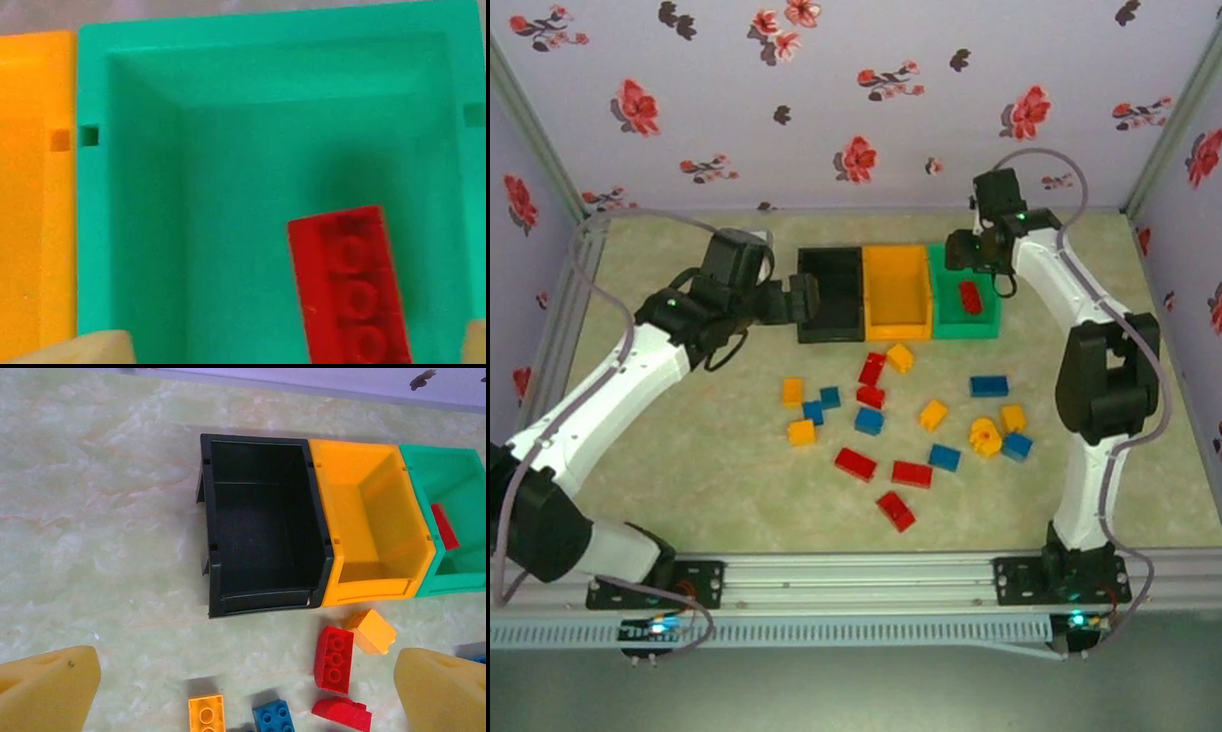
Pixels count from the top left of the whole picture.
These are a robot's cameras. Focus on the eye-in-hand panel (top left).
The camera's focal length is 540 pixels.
Q: Tell me whether the red three-stud brick near (351, 305) is left or right of the end effector.
A: Right
Q: Given the gripper's current pointing direction, how far ahead of the fingertips is the red three-stud brick near (351, 305)? Measure in m.
A: ~0.075 m
